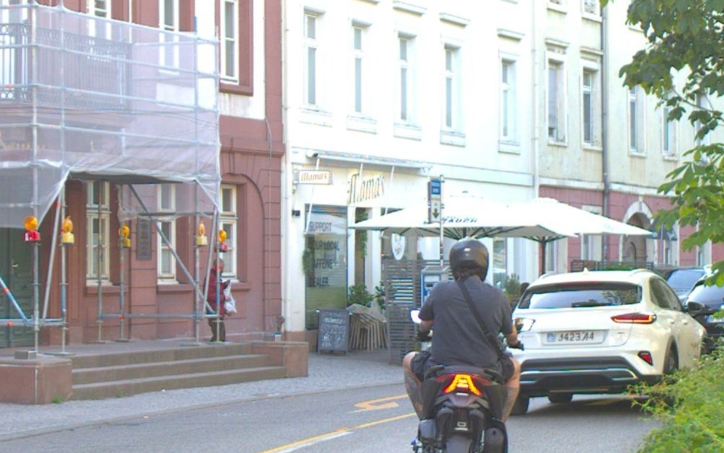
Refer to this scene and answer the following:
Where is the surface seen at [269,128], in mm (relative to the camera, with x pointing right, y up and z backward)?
(-1591, 1675, -42927)

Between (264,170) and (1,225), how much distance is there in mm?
9530

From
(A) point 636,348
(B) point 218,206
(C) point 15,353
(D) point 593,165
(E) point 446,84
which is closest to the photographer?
(A) point 636,348

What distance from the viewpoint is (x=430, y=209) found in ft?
166

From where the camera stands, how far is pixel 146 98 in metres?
33.9

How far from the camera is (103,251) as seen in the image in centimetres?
3648

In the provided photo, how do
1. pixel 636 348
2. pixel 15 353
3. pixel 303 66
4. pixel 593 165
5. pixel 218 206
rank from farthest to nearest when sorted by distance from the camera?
pixel 593 165 → pixel 303 66 → pixel 218 206 → pixel 15 353 → pixel 636 348

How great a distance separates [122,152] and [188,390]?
4348 millimetres

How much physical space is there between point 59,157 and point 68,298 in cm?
444

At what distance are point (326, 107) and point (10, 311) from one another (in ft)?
42.5

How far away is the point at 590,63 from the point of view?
6071cm

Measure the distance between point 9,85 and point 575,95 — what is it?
28092mm

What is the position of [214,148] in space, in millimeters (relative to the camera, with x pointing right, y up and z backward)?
(-2122, 1113, -35900)

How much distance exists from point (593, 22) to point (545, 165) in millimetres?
4994

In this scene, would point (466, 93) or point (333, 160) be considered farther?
point (466, 93)

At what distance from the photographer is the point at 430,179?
50484mm

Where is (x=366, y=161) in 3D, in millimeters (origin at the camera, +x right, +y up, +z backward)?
(80, 1197, -46363)

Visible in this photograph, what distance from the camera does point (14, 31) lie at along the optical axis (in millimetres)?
31871

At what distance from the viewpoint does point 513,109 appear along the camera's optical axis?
2184 inches

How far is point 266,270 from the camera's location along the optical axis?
4310 cm

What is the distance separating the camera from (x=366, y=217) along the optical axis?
47.2 m

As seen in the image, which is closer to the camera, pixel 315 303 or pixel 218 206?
pixel 218 206

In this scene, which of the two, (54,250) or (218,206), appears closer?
(54,250)
